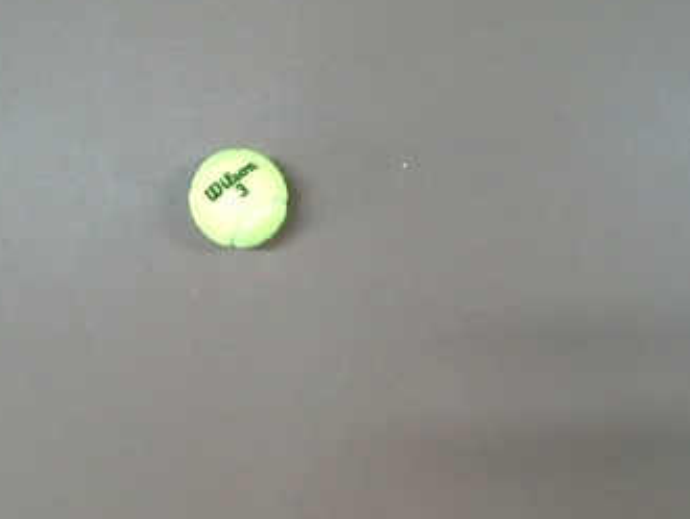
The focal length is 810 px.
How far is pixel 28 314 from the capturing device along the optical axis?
615 mm

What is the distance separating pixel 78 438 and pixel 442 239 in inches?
12.67

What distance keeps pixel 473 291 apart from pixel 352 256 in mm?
96

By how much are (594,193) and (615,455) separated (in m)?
0.201

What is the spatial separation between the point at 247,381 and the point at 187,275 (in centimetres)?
9.4

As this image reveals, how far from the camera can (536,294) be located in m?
0.620

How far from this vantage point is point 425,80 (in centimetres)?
61.4

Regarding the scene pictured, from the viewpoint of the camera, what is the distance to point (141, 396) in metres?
0.618

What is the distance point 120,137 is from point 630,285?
0.398 m

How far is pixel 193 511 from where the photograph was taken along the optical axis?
0.621 meters

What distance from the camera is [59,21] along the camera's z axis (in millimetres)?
610

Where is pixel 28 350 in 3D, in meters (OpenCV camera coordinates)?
(-0.247, 0.071, 0.616)

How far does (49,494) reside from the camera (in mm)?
620

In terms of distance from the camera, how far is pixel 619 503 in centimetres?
62.6

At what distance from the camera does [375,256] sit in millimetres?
618

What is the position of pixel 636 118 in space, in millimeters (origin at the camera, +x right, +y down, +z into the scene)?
(212, -101, 618)

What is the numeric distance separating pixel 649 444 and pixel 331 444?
0.247 meters

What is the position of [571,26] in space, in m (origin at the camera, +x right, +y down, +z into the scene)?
(0.162, -0.165, 0.615)
